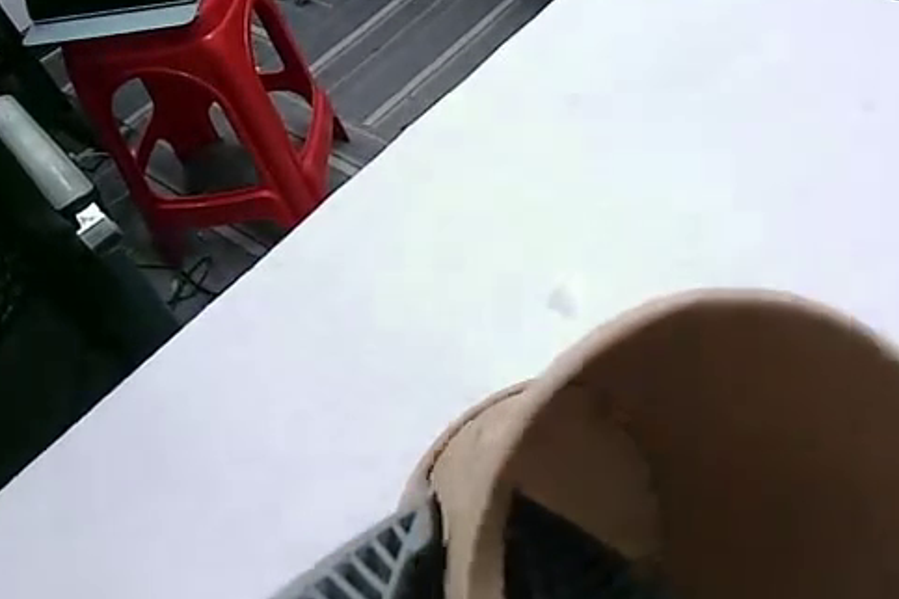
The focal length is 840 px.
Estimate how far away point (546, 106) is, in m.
0.51
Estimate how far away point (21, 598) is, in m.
0.38
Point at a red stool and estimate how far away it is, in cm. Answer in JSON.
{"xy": [198, 64], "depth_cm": 114.8}
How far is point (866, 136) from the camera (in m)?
0.45
